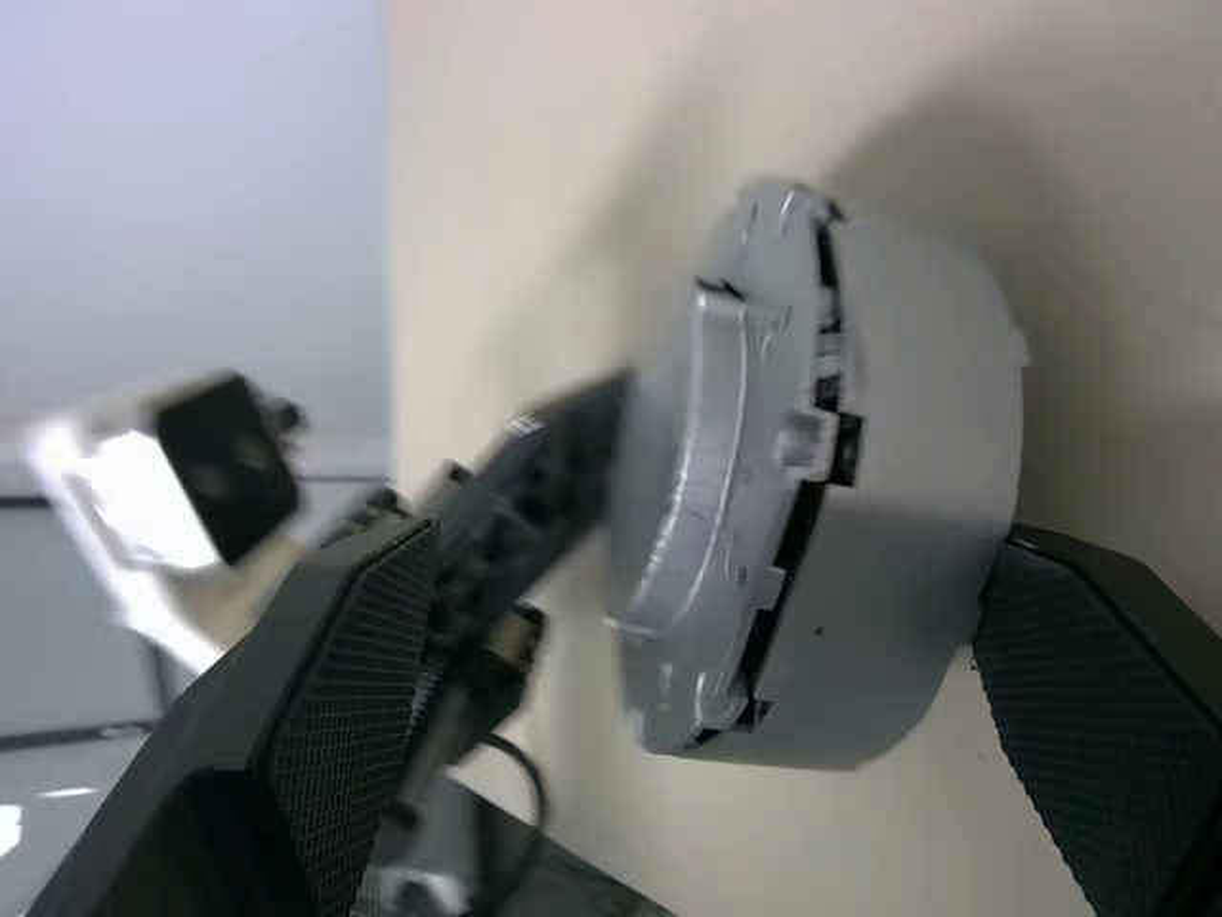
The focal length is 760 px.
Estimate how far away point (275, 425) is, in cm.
19.0
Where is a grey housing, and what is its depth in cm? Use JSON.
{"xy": [841, 480], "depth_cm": 7.9}
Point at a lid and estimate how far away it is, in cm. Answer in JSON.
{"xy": [697, 495], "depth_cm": 8.9}
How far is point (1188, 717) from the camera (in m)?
0.061
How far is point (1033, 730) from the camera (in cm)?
7.9
